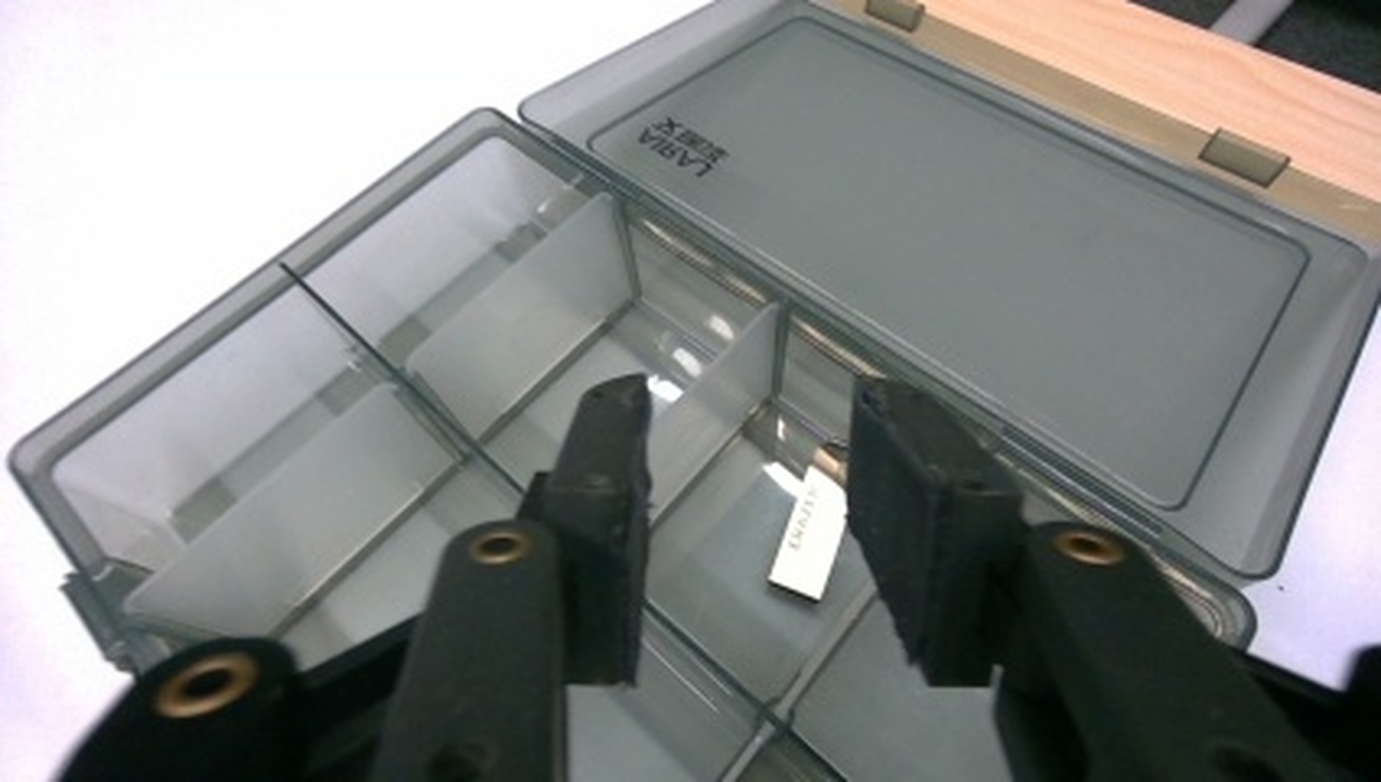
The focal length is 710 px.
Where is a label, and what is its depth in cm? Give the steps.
Pixel: (809, 549)
Edge pixels: (795, 588), (831, 480)
Size in the image = √((831 − 795)² + (588 − 480)²) = 114 px
Actual size ≈ 2.7 cm
Distance from the camera = focal length × actual size ÷ size in the image = 710 × 2.7 ÷ 114 = 16.8 cm
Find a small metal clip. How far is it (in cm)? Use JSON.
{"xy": [1239, 154], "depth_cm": 19.7}
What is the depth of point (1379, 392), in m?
0.17
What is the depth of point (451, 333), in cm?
14.8
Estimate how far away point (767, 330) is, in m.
0.15
